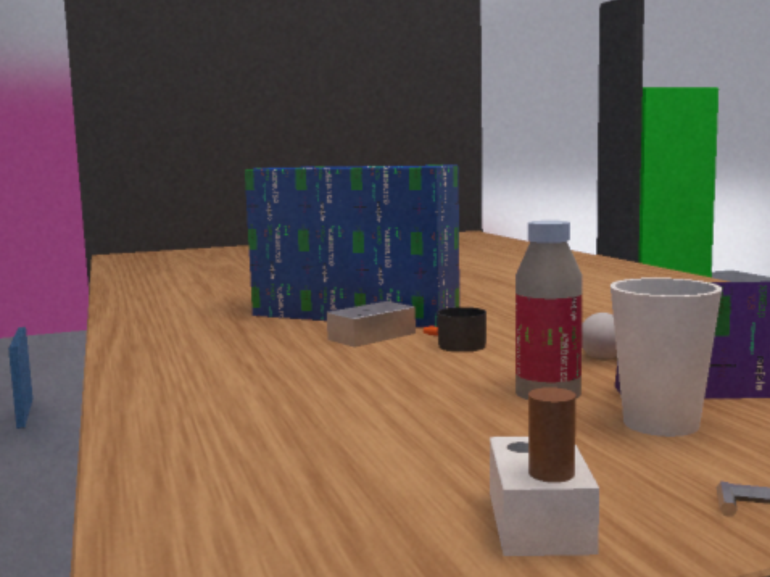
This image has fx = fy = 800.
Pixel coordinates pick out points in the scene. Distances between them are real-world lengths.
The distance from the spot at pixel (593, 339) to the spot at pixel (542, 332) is 11.6 cm.
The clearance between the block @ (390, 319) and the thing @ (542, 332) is 18.9 cm.
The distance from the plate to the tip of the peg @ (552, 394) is 3.8 cm.
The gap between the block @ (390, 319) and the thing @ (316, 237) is 0.6 cm.
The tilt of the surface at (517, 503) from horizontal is 90 degrees.
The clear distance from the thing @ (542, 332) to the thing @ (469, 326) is 10.7 cm.
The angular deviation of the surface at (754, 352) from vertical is 0 degrees.
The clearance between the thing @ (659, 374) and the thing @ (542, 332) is 3.7 cm.
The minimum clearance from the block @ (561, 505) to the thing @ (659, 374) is 10.2 cm.
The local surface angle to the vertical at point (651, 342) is 6 degrees.
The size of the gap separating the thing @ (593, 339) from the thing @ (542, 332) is 6.5 cm.
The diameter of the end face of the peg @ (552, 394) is 2.1 cm.
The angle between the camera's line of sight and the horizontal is 10 degrees.
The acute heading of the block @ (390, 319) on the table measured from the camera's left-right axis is 39 degrees.
